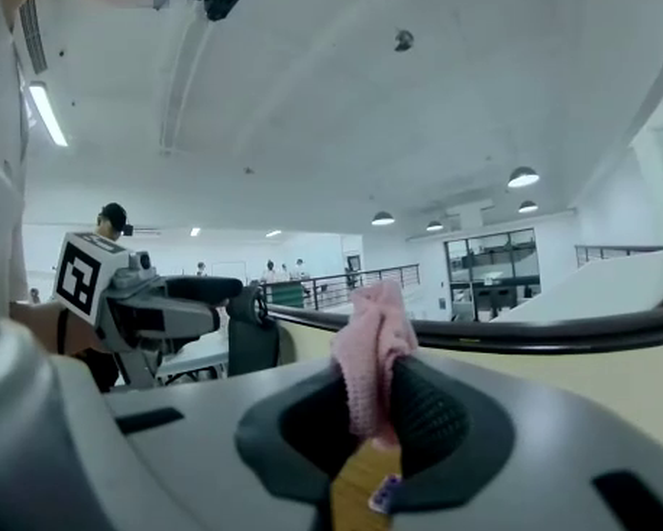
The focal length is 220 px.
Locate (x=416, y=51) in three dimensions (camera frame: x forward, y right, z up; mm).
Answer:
(1617, 800, 2377)

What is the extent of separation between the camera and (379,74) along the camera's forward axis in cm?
201.0

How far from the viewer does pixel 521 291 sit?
479.0 centimetres

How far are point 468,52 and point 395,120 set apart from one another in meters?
1.444

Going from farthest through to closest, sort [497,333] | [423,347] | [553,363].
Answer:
[423,347], [497,333], [553,363]

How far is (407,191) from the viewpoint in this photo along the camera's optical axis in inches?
193.96

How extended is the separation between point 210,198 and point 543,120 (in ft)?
19.982

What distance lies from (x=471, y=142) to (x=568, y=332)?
4068 mm

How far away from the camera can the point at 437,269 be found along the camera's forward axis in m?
6.657

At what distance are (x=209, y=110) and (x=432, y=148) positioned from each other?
3688 millimetres

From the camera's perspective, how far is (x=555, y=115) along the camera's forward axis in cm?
178.4

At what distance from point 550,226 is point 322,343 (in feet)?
21.631

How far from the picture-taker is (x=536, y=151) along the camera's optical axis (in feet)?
8.897

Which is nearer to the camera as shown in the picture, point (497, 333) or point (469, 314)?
point (497, 333)

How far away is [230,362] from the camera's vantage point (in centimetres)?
114.3

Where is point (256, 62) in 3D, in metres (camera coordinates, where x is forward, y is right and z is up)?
(1.915, -0.998, 2.235)

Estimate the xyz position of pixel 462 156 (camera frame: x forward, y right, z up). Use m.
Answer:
(3.385, 2.477, 2.113)

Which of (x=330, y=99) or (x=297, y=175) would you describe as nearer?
(x=330, y=99)

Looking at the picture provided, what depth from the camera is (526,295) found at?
4687 mm

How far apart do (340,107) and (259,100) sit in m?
1.123

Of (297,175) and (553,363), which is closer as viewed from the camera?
(553,363)

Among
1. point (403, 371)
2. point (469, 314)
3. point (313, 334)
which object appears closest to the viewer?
point (403, 371)

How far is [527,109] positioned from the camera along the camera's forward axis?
191.2 centimetres
